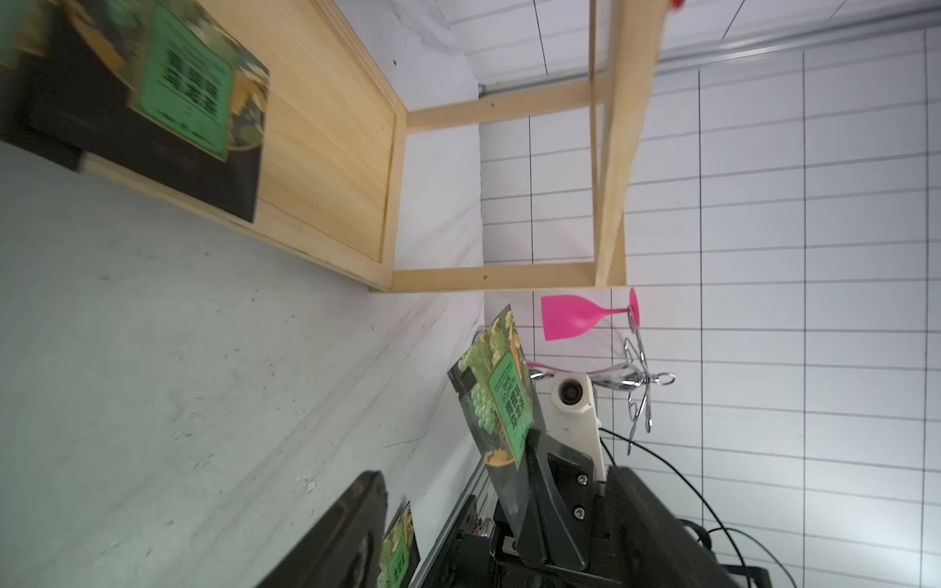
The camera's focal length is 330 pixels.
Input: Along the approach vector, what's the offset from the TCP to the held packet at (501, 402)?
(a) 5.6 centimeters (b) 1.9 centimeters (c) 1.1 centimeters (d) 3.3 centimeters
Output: (a)
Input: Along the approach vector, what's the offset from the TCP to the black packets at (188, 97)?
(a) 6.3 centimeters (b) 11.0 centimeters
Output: (b)
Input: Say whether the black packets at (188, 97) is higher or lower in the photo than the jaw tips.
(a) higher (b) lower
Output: (a)
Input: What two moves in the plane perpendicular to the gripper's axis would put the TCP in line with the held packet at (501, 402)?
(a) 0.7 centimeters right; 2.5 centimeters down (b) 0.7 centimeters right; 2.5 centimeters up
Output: (a)
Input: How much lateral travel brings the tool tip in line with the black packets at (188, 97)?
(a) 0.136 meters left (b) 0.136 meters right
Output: (a)
